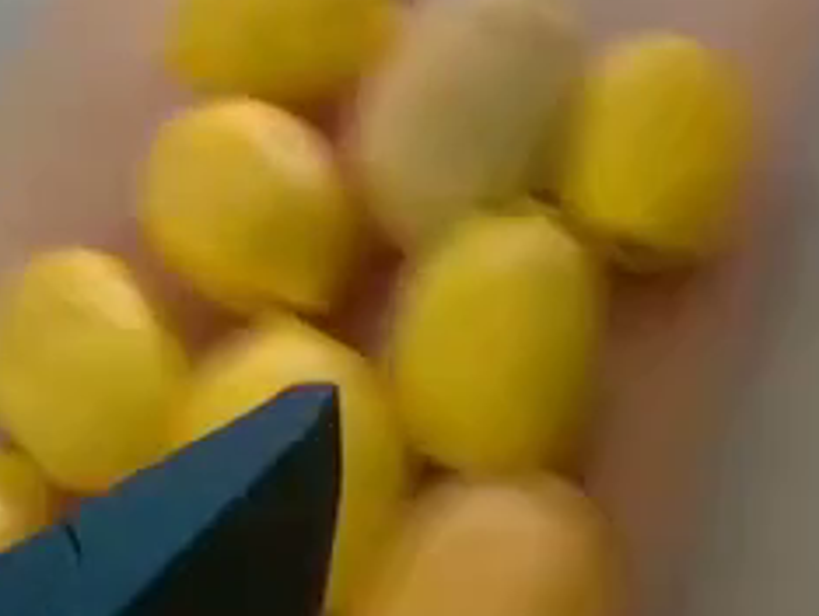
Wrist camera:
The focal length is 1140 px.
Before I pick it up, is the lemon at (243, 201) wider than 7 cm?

no

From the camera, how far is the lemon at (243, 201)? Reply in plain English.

The picture puts the lemon at (243, 201) at a depth of 27.0 cm.

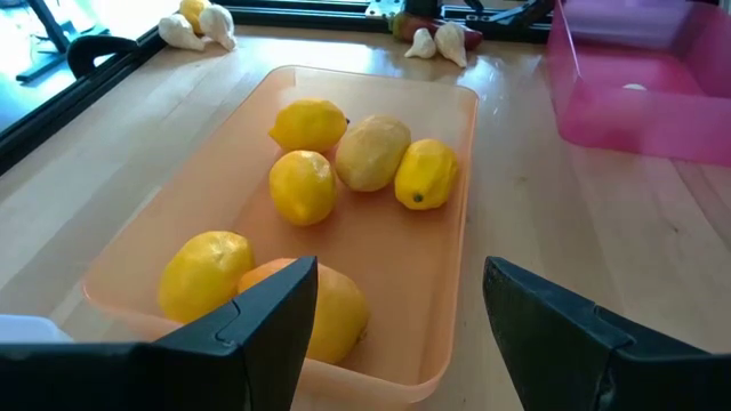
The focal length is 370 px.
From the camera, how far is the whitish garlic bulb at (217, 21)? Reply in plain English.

The picture puts the whitish garlic bulb at (217, 21) at a depth of 50.8 cm.

